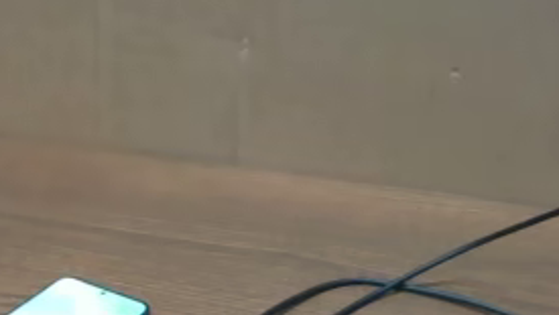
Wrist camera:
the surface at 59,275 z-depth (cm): 46.2
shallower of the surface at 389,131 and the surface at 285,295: surface at 285,295
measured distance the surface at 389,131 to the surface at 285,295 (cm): 22.7
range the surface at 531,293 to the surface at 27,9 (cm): 53.0
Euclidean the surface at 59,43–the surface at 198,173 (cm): 19.5
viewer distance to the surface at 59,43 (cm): 66.2
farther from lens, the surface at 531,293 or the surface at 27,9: surface at 27,9
